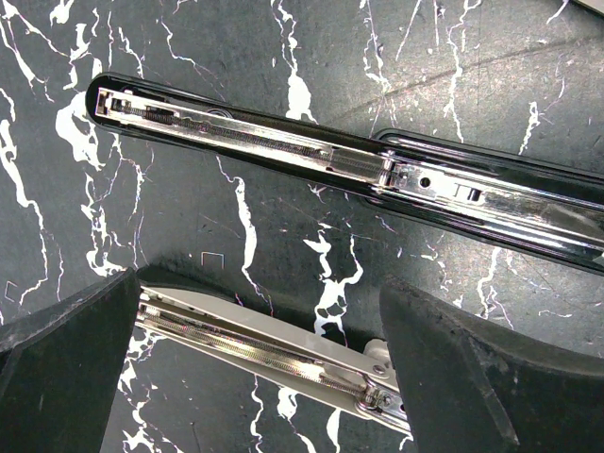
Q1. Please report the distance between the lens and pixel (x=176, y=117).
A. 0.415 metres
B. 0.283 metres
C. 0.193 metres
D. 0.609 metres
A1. C. 0.193 metres

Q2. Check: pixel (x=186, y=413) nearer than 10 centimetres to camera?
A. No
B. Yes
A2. A. No

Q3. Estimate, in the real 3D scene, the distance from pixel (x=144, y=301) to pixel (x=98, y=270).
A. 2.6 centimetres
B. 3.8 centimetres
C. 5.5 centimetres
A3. C. 5.5 centimetres

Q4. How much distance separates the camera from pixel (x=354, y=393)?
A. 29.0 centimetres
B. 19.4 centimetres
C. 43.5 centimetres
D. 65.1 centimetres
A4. B. 19.4 centimetres

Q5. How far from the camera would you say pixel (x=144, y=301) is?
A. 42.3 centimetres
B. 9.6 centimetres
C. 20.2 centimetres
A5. C. 20.2 centimetres

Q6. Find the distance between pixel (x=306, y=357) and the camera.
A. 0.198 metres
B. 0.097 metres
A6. A. 0.198 metres

